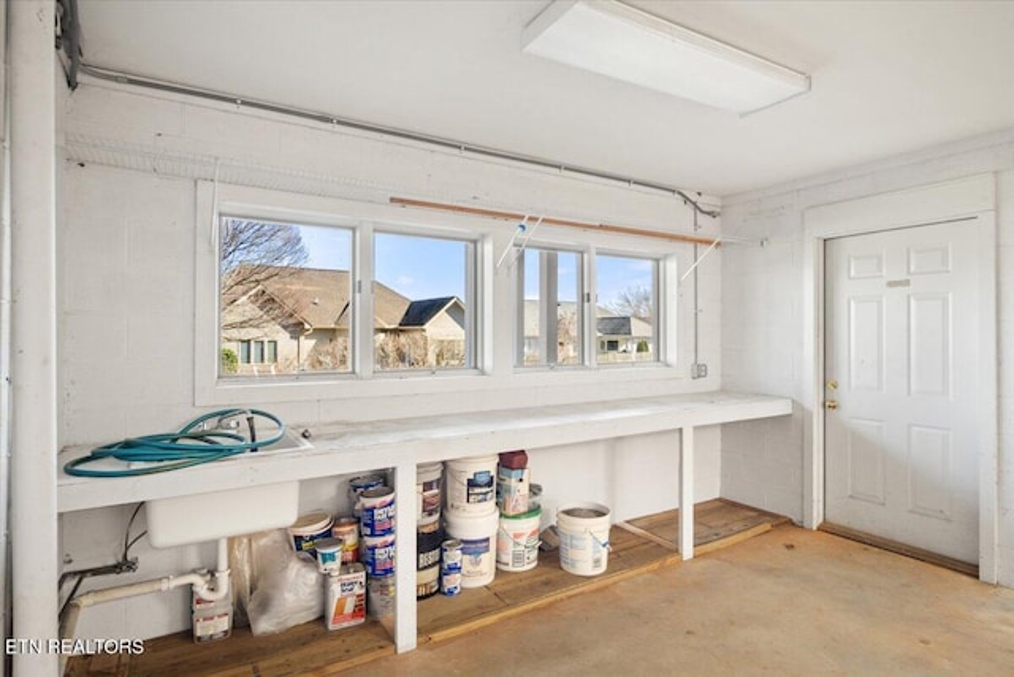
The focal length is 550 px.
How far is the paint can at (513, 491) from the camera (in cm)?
314.3
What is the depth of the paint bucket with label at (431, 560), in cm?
280.3
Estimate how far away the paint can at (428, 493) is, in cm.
288.7
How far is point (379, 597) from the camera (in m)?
2.639
